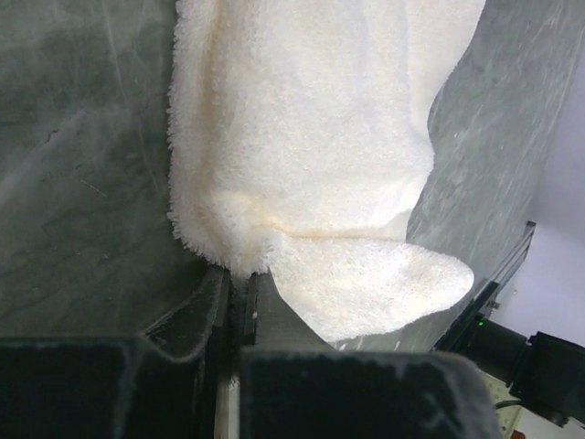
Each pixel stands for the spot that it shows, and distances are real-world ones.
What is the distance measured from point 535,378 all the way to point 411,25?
44.1 centimetres

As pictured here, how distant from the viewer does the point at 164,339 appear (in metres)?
0.073

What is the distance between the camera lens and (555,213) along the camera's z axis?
67.9 centimetres

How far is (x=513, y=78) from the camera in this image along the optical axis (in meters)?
0.354

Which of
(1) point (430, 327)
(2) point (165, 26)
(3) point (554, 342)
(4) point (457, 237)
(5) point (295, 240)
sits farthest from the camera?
(3) point (554, 342)

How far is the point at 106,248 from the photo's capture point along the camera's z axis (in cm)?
11.3

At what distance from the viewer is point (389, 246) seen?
0.195 m

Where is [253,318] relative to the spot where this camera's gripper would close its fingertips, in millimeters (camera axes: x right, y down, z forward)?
(9, 4, -58)

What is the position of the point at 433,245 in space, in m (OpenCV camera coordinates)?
(0.116, 0.022, 0.337)

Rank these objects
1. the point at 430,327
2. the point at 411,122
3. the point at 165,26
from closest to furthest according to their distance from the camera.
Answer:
the point at 165,26 → the point at 411,122 → the point at 430,327

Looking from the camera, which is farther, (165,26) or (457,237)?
(457,237)

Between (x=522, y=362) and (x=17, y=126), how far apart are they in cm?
53.6

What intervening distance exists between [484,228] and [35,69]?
45.6 cm

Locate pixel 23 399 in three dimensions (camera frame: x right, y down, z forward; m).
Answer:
(-0.021, 0.014, 0.029)

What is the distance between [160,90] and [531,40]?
0.371 m

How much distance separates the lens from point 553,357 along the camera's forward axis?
449mm

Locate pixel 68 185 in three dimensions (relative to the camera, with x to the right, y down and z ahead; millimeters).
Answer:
(-59, -9, 99)

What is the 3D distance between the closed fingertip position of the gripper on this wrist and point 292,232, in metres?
0.023

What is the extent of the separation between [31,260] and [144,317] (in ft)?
0.147

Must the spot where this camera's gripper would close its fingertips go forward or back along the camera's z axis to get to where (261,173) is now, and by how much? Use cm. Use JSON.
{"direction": "back", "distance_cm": 2.2}

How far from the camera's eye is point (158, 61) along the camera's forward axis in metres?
0.107

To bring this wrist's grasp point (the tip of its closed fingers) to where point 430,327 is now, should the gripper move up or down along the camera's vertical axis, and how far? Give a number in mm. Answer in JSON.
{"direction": "down", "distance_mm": 93}

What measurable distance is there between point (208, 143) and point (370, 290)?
0.346 ft

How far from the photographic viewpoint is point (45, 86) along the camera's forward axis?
0.088 metres

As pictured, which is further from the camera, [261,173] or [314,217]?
[314,217]

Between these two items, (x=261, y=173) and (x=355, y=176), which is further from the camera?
(x=355, y=176)

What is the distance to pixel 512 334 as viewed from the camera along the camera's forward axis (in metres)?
0.494
